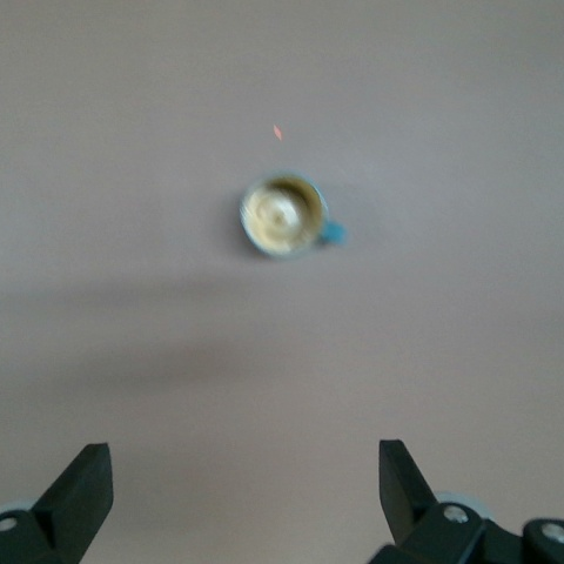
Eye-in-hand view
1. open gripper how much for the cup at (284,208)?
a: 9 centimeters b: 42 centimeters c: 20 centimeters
a
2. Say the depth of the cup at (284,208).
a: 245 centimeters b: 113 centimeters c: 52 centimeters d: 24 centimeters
c
